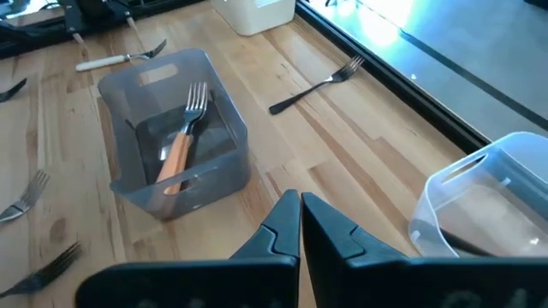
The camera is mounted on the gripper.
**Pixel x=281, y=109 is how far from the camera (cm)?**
40.7 cm

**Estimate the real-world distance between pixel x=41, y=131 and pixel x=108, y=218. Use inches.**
8.4 in

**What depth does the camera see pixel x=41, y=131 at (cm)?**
41.2 cm

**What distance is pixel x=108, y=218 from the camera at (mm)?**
319 mm

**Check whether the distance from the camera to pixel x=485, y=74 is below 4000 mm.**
yep

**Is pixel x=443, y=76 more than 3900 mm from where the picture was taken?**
nope

